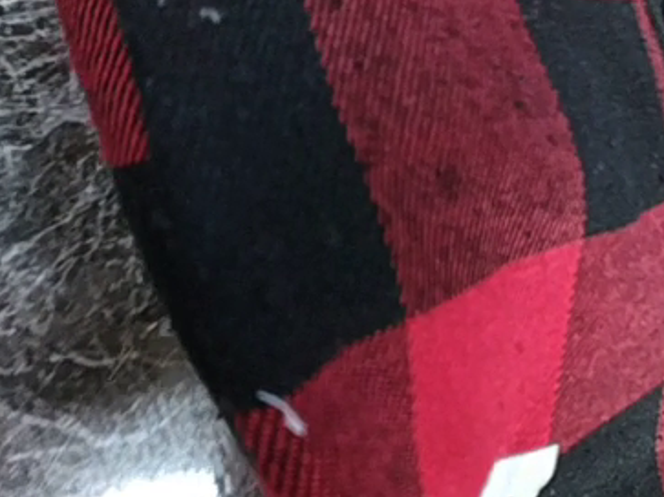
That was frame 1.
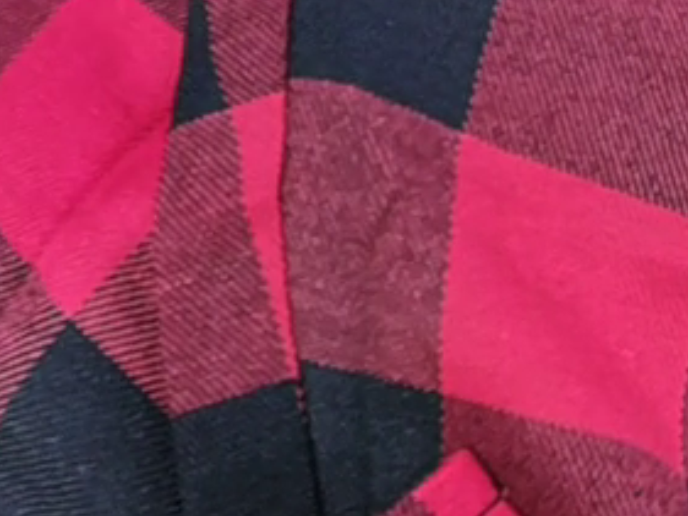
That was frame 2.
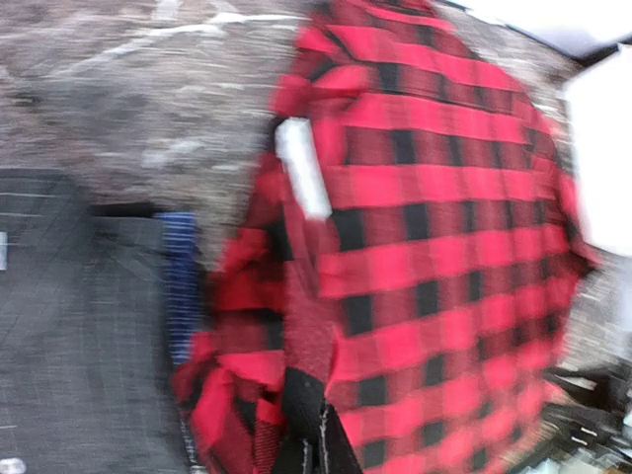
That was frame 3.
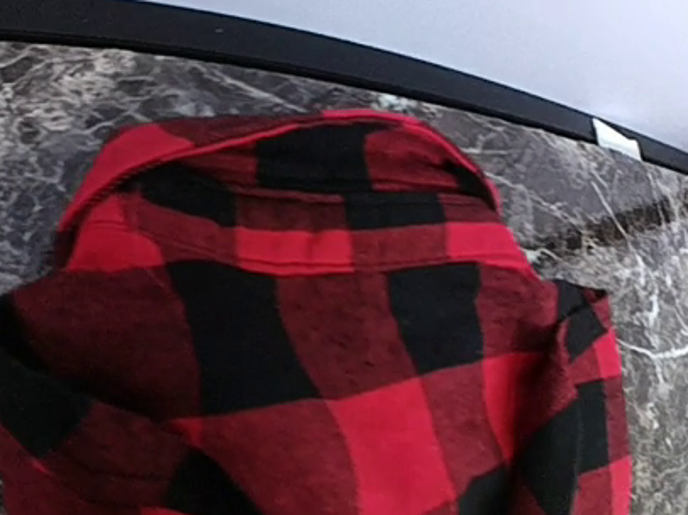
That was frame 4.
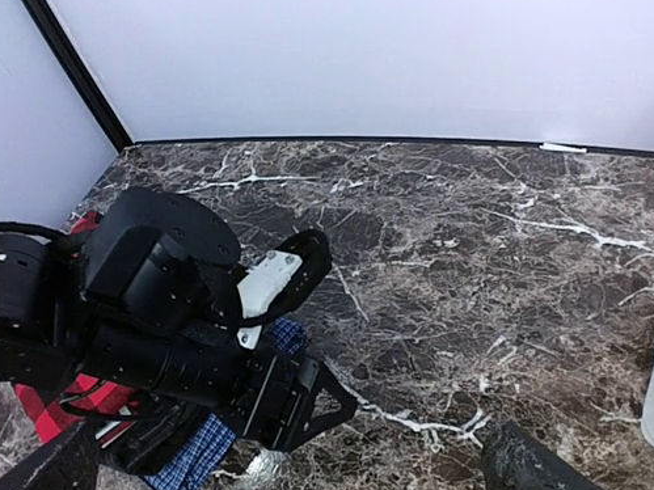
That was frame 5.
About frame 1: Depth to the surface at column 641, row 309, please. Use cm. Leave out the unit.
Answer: 10.4
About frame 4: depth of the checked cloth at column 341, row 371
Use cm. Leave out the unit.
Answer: 16.1
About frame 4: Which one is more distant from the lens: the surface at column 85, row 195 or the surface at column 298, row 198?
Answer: surface at column 298, row 198
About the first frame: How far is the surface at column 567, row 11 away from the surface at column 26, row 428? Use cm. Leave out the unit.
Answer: 14.0
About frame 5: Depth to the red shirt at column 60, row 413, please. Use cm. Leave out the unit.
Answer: 30.0
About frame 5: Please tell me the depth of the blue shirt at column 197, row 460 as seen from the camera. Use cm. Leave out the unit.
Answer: 35.7
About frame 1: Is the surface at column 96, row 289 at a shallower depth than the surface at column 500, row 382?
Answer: no
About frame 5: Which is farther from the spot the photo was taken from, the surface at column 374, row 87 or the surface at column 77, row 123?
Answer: surface at column 77, row 123
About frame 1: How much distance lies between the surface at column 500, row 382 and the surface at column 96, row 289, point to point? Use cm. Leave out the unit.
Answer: 8.5
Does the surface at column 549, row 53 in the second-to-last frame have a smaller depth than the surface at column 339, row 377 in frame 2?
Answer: no
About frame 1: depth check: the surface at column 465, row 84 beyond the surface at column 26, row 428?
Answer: no
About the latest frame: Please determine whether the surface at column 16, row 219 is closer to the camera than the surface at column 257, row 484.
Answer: no
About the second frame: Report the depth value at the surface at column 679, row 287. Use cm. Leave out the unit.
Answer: 10.3
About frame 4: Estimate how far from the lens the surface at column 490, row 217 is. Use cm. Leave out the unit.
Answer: 20.7
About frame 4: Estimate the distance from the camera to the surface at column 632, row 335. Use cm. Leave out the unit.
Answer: 29.5
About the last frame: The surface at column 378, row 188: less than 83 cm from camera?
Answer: yes
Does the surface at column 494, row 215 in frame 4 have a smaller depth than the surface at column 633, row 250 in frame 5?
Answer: yes
